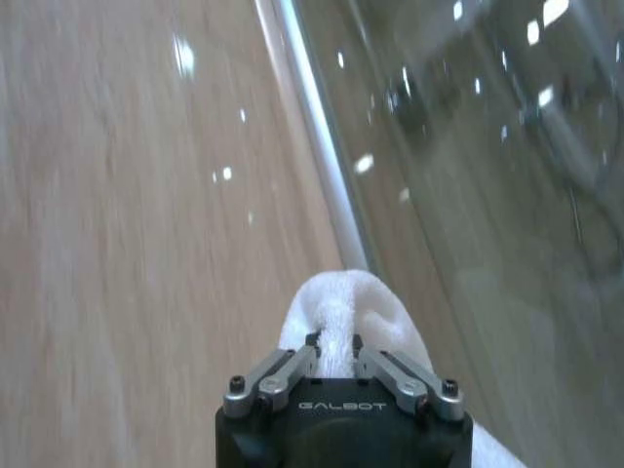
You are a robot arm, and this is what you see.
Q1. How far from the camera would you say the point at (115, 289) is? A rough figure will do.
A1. 25 cm

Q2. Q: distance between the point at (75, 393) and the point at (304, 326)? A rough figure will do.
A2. 16 cm

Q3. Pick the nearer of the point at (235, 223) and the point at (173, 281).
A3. The point at (173, 281)

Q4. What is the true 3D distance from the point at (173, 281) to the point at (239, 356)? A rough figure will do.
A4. 8 cm

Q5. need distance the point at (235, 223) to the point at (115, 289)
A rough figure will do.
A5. 14 cm

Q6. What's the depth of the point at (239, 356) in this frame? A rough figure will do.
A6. 31 cm

